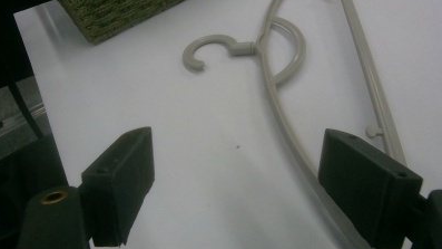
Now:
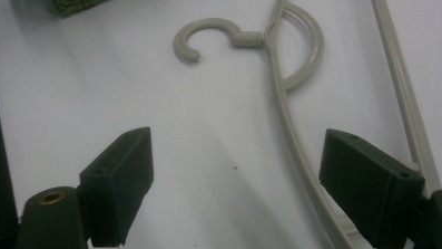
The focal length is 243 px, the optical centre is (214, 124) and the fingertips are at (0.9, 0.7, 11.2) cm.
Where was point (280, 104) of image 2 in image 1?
[271, 96]
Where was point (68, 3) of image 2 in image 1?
[95, 35]
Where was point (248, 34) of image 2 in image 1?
[243, 44]
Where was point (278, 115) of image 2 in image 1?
[271, 106]
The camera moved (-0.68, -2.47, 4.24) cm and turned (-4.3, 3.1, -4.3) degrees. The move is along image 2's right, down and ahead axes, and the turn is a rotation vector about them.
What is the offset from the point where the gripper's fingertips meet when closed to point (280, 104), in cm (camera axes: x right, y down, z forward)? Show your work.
Match in image 1: (271, 96)
Lens distortion: small
With the camera's turn undone = (271, 96) rotated by (4.3, -3.1, 4.3) degrees = (260, 82)
Shift in y = 82 - 104 = -22 px
Pixels from centre = 82 - 124 = -42 px
Depth = (focal length · move down - pixels from centre · move ahead) / shift = (243 · (-2.47) - (-42) · 4.24) / (-22) = (-600.21 - (-178.08)) / (-22) = -422.13 / (-22) = 19.2 cm
Right of the camera = (x - centre x) · depth / focal length = (280 - 214) · 19.2 / 243 = 5.2 cm
Down from the camera = (y - centre y) · depth / focal length = (104 - 124) · 19.2 / 243 = -1.6 cm
Offset = (right, down, depth) - fingertips = (5.2, -1.6, 19.2) - (0.9, 0.7, 11.2) = (4.3, -2.3, 8.0) cm
Between the fingers? no
